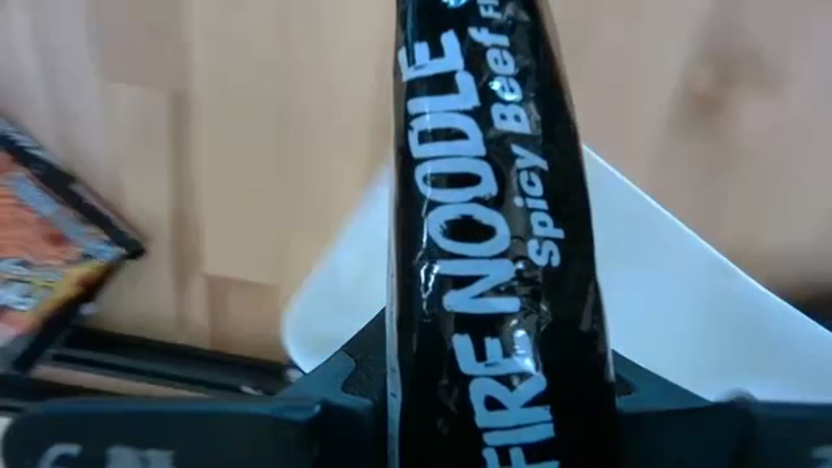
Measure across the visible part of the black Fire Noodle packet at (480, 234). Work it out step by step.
Physical span ≈ 2.9 cm
Opposite edges: (393, 234), (592, 234)
Span in pixels = 592 − 393 = 199 px
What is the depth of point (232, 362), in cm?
27.5
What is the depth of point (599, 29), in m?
0.189
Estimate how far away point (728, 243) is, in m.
0.222
